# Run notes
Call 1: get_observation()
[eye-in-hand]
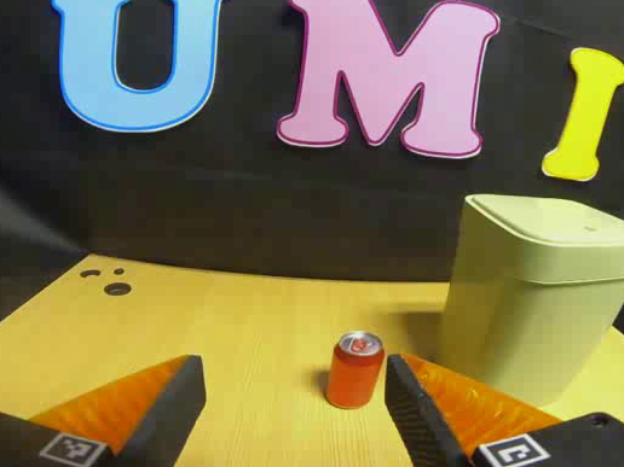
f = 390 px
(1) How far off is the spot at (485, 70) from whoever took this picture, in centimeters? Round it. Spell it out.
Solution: fifty-six centimetres
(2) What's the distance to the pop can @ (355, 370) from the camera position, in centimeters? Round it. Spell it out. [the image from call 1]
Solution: forty-two centimetres
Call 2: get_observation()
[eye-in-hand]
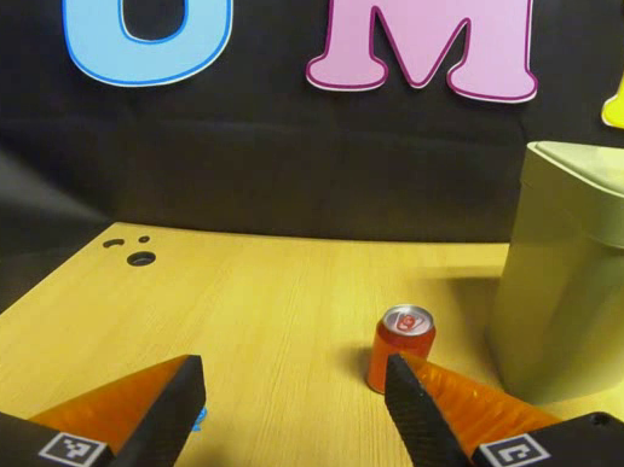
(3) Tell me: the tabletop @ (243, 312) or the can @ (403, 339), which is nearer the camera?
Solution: the can
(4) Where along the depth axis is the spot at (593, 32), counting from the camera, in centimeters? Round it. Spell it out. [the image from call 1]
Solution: forty-nine centimetres
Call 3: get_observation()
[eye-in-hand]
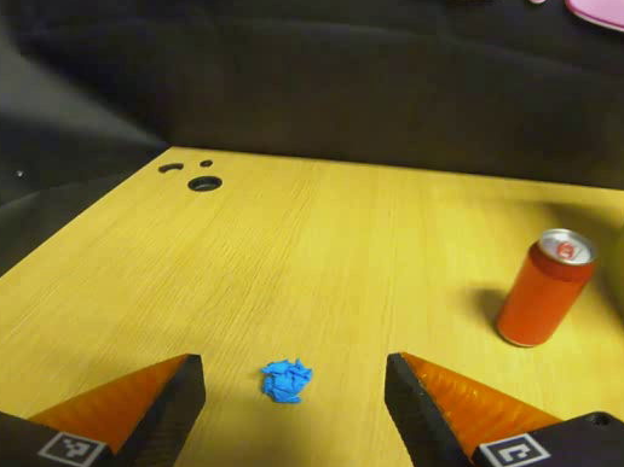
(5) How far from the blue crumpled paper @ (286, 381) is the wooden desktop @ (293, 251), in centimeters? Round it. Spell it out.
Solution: eighteen centimetres
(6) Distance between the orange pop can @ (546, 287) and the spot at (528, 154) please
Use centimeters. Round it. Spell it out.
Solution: thirty-six centimetres
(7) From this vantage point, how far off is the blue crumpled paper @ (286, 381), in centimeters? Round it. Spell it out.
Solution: twenty-eight centimetres
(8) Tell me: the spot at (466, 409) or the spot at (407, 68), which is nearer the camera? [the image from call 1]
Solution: the spot at (466, 409)
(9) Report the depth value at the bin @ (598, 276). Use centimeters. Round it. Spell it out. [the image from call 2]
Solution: twenty-five centimetres
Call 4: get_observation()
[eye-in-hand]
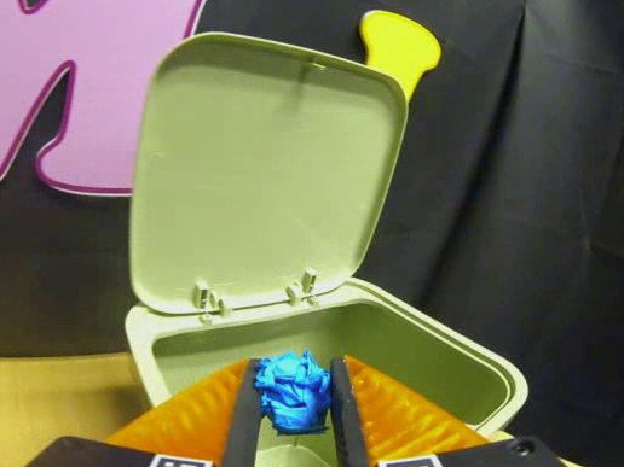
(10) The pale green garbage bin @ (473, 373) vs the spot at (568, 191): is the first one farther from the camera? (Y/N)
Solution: N
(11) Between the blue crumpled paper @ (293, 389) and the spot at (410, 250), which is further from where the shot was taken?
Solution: the spot at (410, 250)
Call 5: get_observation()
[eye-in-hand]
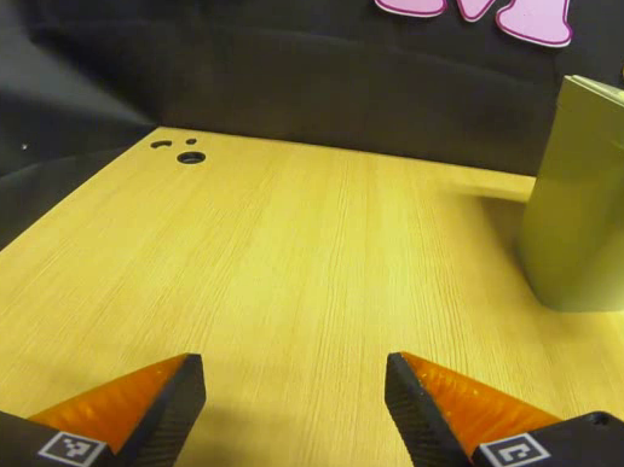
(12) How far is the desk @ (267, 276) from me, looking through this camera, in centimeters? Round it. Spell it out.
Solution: forty-four centimetres
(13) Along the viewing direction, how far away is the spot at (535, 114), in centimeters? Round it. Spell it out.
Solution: fifty-nine centimetres
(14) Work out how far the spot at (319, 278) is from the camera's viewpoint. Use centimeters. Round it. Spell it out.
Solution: forty-five centimetres
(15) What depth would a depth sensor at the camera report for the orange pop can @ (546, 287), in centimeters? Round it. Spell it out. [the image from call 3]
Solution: twenty-seven centimetres
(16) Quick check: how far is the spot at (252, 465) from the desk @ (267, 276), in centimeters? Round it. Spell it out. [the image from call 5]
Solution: twenty-five centimetres
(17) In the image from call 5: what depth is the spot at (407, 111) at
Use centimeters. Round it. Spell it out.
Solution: sixty-five centimetres
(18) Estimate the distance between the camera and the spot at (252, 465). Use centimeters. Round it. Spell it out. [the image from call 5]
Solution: twenty-five centimetres
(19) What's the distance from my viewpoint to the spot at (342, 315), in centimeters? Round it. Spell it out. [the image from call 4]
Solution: thirty-five centimetres
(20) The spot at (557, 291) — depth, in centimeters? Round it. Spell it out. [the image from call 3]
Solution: twenty-six centimetres
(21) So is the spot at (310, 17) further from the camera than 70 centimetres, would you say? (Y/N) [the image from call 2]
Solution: N
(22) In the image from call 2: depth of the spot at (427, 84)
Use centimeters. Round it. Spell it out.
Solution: fifty-two centimetres
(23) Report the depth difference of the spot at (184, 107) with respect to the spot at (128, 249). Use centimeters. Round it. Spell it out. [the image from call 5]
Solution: twenty-five centimetres
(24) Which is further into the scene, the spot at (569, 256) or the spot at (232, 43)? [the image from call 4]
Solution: the spot at (569, 256)
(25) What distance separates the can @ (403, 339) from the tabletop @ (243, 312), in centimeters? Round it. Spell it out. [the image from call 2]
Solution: twenty-six centimetres
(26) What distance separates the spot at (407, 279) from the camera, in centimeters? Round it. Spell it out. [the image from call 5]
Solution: forty-seven centimetres
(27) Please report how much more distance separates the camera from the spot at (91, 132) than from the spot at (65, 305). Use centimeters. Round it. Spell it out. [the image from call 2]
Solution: nine centimetres
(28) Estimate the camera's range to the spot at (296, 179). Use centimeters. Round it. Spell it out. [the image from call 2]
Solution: sixty-three centimetres
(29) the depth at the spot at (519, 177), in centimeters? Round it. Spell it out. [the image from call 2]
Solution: fifty-eight centimetres
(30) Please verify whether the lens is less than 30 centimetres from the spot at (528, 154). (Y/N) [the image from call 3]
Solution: N
